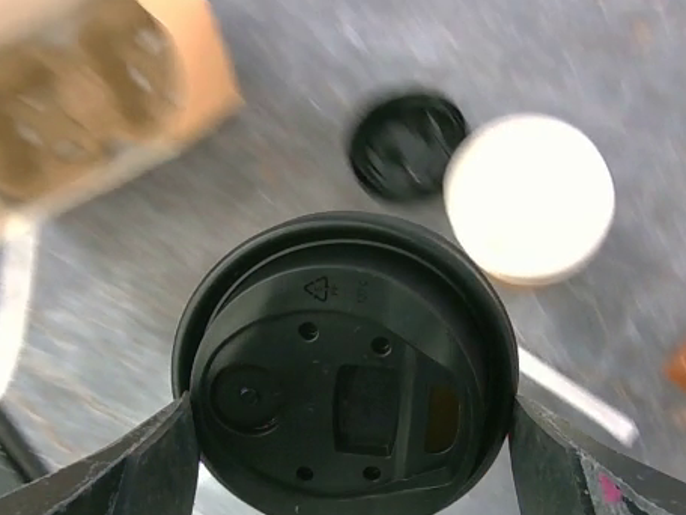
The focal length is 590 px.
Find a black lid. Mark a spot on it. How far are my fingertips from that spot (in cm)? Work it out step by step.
Where the fingertips would meet: at (356, 416), depth ≈ 14.9 cm
Black lid: at (405, 140), depth ≈ 44.8 cm
Forward = object depth - fingertip depth = 44.8 - 14.9 = 29.9 cm
Right of the fingertips ≈ 3.3 cm
Down from the fingertips ≈ -16.8 cm
Straight-line distance = sqrt(forward^2 + right^2 + down^2) = sqrt(29.9^2 + 3.3^2 + (-16.8)^2) = 34.5 cm
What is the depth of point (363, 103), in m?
0.475
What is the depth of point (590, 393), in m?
0.404
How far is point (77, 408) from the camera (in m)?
0.484
